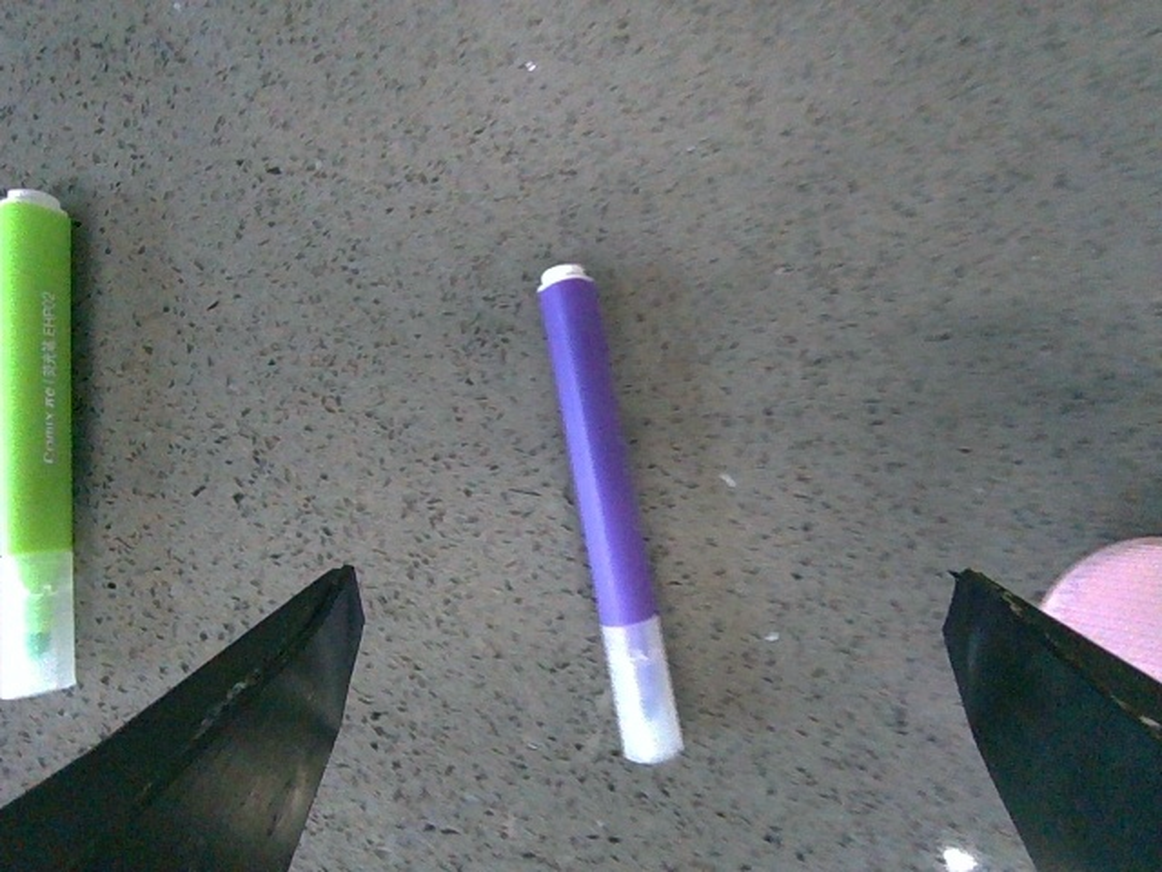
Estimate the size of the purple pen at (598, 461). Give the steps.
True span ≈ 13.1 cm
Opposite edges: (562, 266), (656, 764)
Span in pixels = √((656 - 562)² + (764 - 266)²) = 507 px
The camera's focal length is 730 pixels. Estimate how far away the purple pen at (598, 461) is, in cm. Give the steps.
Depth = focal length × true span / span in pixels = 730 × 13.1 / 507 = 18.9 cm
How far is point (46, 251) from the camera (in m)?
0.190
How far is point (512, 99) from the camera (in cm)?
20.9
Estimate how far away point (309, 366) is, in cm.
19.7
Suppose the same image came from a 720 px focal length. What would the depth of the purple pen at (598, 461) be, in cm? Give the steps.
Depth = focal length × true span / span in pixels = 720 × 13.1 / 507 = 18.6 cm
